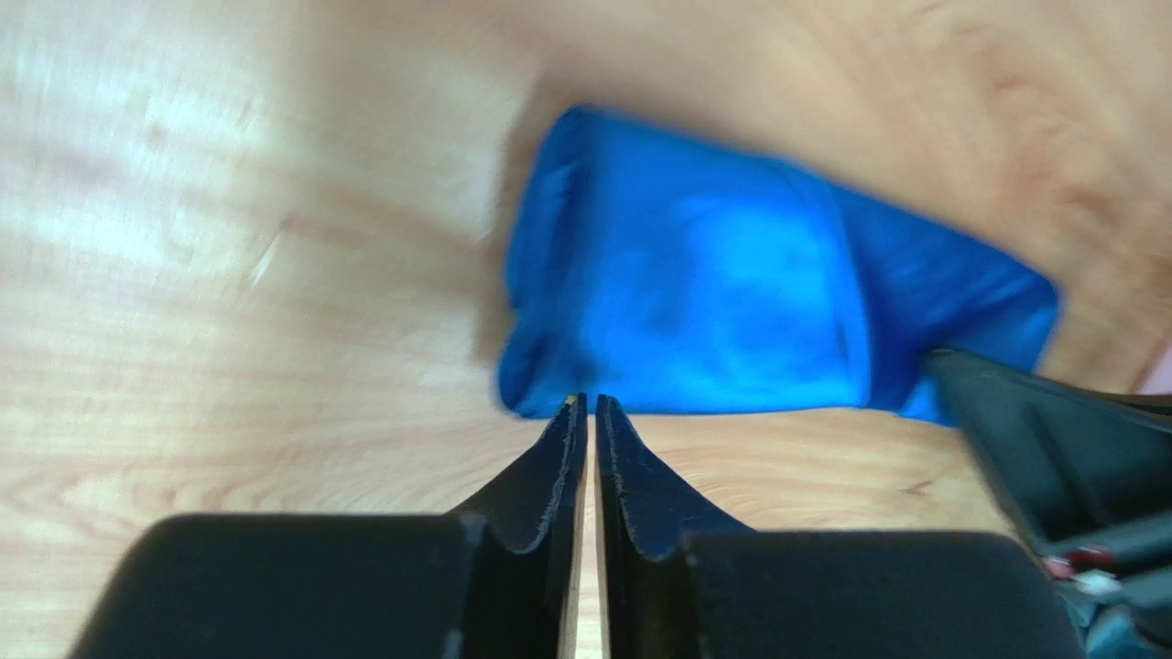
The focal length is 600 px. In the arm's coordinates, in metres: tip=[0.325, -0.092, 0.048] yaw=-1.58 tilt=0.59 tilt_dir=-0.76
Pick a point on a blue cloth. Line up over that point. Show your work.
Blue cloth: pixel (730, 289)
Going straight down, the gripper lands at: (569, 383)
Offset right in the picture ≈ 0.057 m
Offset up in the picture ≈ 0.016 m
Picture right, in the arm's axes = (cos(yaw), sin(yaw)) = (cos(-1.58), sin(-1.58)) = (-0.009, -1.000)
Picture up, in the arm's axes = (-sin(yaw), cos(yaw)) = (1.000, -0.009)
Move = offset right × picture right + offset up × picture up = 0.057 × (-0.009, -1.000) + 0.016 × (1.000, -0.009) = (0.015, -0.057) m
Target = tip + move = (0.325, -0.092) + (0.015, -0.057) = (0.340, -0.149) m
Length of the move = √(0.015² + (-0.057)²) = 0.059 m
Lined up already (within 0.02 m)? 0.059 ≥ 0.02, so no
